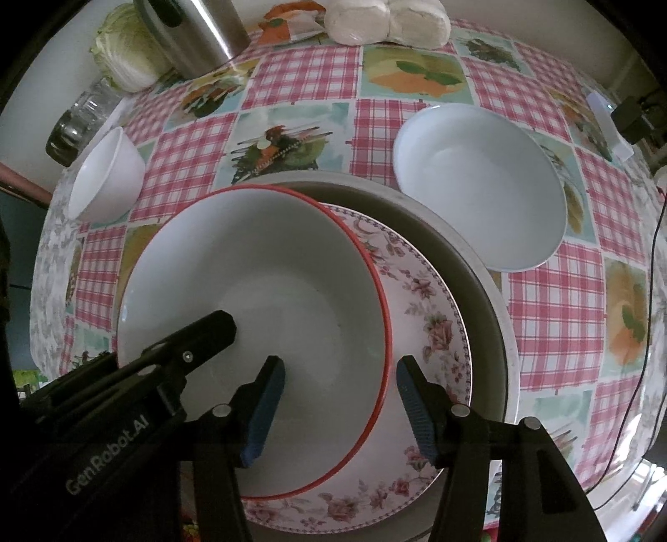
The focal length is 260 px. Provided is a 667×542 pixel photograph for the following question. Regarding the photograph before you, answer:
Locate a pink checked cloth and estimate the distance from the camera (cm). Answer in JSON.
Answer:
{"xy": [554, 291], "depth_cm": 14.9}

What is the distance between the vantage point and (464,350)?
0.10 metres

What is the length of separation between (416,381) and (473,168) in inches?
5.70

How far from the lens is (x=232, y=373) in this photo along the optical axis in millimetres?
127

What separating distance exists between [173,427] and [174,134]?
12.53 inches

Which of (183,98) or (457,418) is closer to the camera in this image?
(457,418)

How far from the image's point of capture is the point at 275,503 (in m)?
0.11

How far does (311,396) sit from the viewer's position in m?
0.12

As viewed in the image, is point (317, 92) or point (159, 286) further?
point (317, 92)

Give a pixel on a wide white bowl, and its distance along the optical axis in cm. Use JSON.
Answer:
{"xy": [480, 187], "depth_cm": 14.2}

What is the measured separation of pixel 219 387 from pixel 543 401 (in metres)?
0.23

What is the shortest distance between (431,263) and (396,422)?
83mm

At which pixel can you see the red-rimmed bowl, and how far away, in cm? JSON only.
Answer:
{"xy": [258, 300], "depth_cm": 12.7}

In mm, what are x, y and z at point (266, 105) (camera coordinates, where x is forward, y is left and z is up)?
(203, 73, 193)

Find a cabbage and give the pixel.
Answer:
[120, 58]

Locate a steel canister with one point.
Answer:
(196, 33)

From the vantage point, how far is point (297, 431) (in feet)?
0.36

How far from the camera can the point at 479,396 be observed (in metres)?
0.10

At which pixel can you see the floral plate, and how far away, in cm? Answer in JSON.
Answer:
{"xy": [434, 333], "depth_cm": 11.7}

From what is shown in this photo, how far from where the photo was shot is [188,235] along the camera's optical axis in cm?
9.5

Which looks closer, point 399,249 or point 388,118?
point 399,249

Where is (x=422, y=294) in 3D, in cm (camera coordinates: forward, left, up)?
(11.8, -4.0, -0.1)

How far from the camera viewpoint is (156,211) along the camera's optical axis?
0.21 meters
